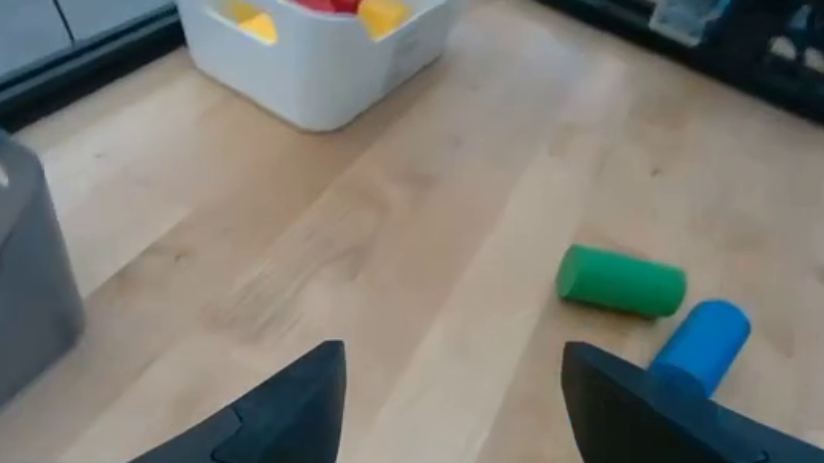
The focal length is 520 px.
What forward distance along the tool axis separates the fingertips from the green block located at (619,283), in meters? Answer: 0.158 m.
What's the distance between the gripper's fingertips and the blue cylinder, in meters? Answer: 0.189 m.
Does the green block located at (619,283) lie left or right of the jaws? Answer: Right.
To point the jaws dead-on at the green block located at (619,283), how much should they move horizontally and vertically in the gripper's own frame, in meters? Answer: 0.103 m right, 0.037 m down.
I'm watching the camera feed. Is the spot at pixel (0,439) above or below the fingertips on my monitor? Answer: Below.
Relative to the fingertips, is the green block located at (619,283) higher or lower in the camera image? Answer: Higher.
